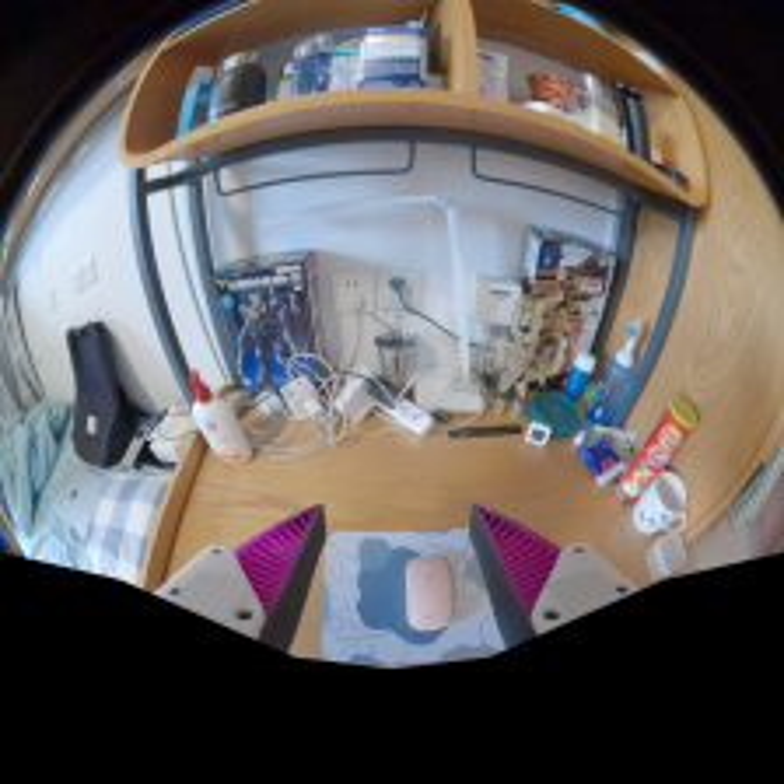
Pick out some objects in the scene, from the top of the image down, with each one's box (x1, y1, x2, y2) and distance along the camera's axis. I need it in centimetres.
white desk lamp: [259, 192, 483, 413], 64.9 cm
blue robot figure: [238, 284, 308, 392], 55.4 cm
blue bottle: [588, 318, 640, 427], 56.6 cm
blue bottle: [564, 354, 595, 402], 57.8 cm
white pump bottle: [189, 371, 252, 466], 45.4 cm
white power strip: [385, 399, 434, 438], 57.3 cm
blue mouse pad: [322, 528, 504, 665], 35.9 cm
pink computer mouse: [406, 556, 452, 630], 34.2 cm

